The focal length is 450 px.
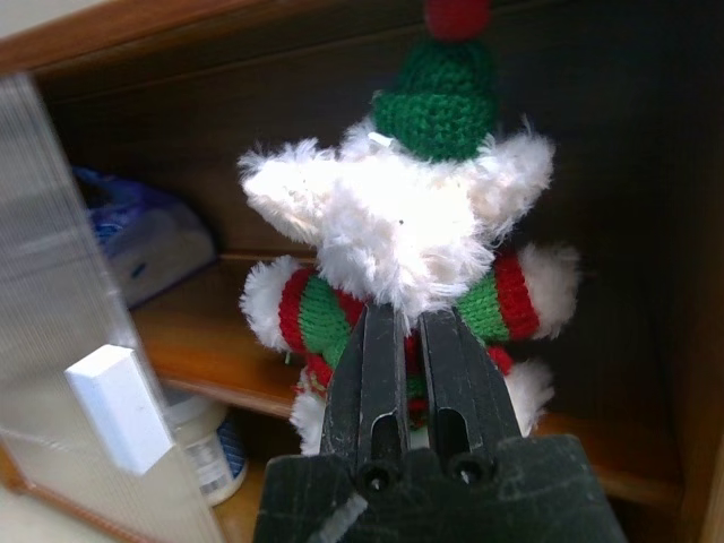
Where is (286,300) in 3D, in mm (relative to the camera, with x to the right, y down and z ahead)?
(-23, 9, 151)

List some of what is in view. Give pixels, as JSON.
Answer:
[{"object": "white bottle", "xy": [207, 447]}, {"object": "purple box", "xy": [140, 236]}]

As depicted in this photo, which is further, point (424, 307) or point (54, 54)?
point (54, 54)

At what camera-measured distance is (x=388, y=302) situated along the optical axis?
0.350 feet

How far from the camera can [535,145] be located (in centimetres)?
12.2

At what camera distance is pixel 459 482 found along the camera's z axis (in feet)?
0.200

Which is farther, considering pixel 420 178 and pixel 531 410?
pixel 531 410

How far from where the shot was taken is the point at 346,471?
6.3cm

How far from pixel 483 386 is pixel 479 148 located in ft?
0.222

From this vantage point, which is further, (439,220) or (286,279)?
(286,279)

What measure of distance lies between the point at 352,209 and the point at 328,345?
1.90 inches

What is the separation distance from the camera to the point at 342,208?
11.5cm

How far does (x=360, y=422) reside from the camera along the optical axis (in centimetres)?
7.3

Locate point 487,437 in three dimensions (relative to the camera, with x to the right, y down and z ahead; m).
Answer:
(0.021, 0.026, 0.070)

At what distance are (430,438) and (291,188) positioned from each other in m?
0.075

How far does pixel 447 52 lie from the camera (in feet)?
0.367

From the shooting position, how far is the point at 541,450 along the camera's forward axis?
6.3 centimetres
